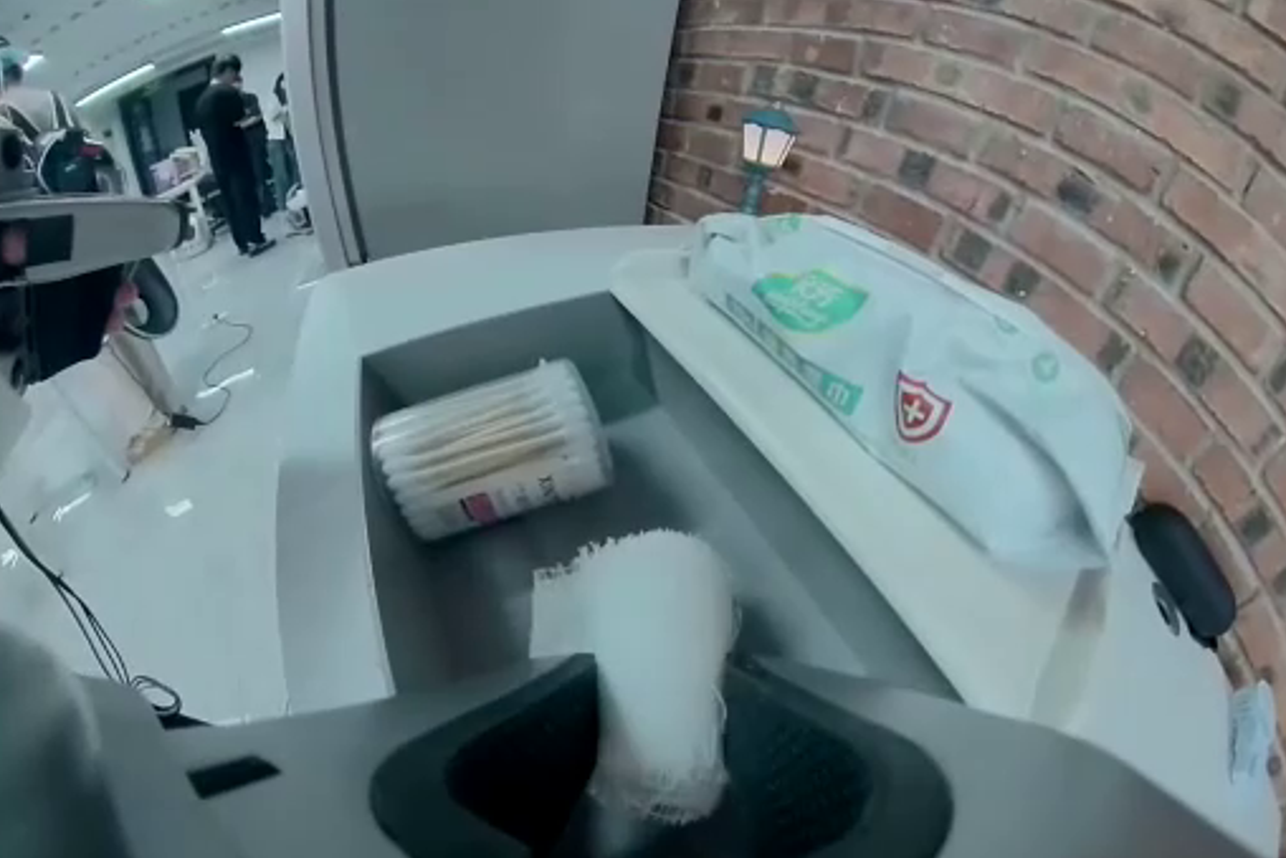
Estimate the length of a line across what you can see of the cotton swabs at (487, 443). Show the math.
Physical size ≈ 4.9 cm
Opposite edges: (468, 389), (512, 515)
Apparent size = sqrt((512 - 468)^2 + (515 - 389)^2) = 133 px
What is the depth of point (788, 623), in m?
0.142
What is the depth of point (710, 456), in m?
0.182
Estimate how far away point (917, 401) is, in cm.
9.0
